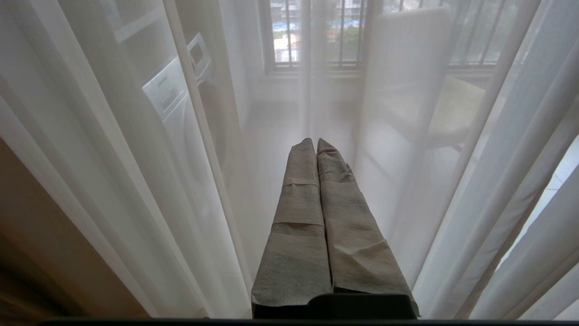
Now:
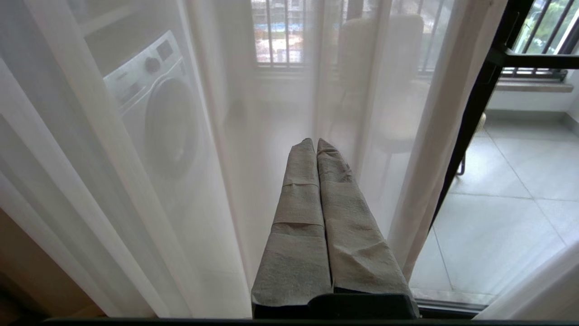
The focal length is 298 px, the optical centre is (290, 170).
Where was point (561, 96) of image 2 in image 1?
out of view
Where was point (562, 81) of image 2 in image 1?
out of view
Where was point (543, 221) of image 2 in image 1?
out of view
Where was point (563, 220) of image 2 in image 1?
out of view
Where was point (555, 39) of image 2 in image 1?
out of view
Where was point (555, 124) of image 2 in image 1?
out of view
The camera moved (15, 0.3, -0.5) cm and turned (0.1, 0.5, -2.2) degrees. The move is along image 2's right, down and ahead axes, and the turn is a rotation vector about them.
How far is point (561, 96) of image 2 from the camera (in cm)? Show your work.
Match in image 1: out of view, so can't triangulate
Depth by eye: about 204.1 cm
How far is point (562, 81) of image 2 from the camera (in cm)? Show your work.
Match in image 1: out of view, so can't triangulate
Depth by eye: about 199.5 cm
